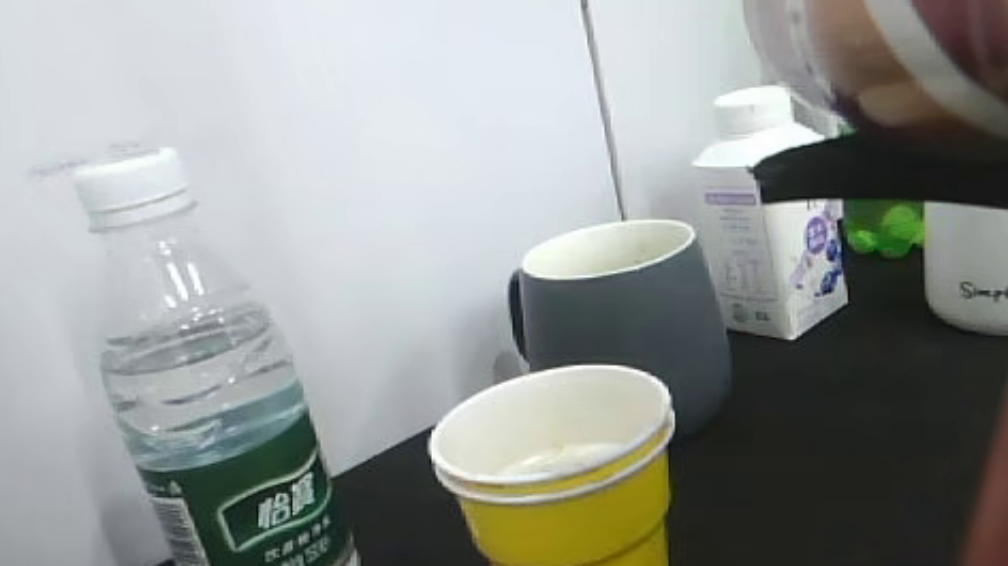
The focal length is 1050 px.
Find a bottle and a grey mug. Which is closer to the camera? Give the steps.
Bottle: pixel (201, 383), depth ≈ 33.6 cm
Grey mug: pixel (609, 293), depth ≈ 43.6 cm
Comparison: 33.6 < 43.6
Answer: bottle
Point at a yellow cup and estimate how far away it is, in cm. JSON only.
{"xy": [590, 528], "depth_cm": 28.9}
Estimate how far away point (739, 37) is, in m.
0.65
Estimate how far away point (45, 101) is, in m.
0.39
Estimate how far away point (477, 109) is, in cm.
52.0
